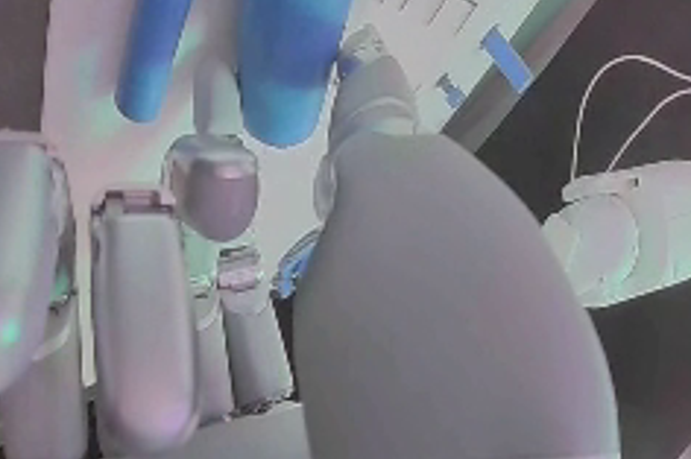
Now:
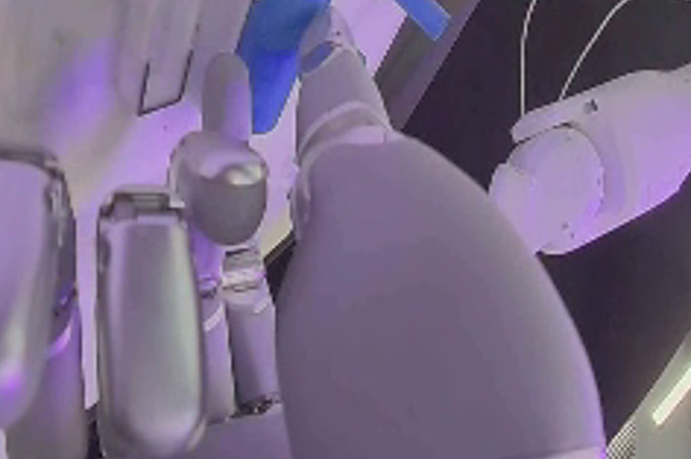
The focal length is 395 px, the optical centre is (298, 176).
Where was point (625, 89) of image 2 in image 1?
[665, 172]
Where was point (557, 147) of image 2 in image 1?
[601, 211]
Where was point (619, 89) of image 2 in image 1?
[660, 171]
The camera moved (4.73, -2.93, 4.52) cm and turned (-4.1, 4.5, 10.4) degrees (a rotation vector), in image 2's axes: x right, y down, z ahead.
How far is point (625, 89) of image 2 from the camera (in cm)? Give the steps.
In image 1: (665, 172)
Lens distortion: too large to triangulate
Depth by eye ≈ 28.0 cm
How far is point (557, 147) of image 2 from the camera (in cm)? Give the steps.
In image 1: (601, 211)
Lens distortion: too large to triangulate
Depth by eye ≈ 28.6 cm
